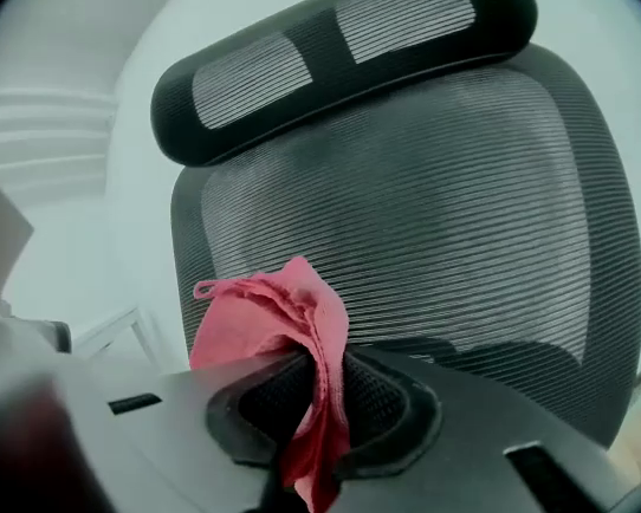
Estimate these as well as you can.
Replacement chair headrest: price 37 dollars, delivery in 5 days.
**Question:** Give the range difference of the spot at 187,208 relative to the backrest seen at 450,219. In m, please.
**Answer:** Approximately 0.120 metres.

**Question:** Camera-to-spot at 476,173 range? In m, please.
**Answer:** Estimated at 0.092 metres.

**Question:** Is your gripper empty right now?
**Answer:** No, it isn't.

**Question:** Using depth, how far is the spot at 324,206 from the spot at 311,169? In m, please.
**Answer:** The distance is about 0.035 metres.

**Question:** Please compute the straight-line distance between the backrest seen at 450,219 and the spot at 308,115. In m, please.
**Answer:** I'd say 0.146 metres.

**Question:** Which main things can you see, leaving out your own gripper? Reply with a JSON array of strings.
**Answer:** ["mesh office chair", "pinkish-red cloth", "white wall"]

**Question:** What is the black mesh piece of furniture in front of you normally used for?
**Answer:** Sitting on

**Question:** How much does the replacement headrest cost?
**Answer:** 37 dollars

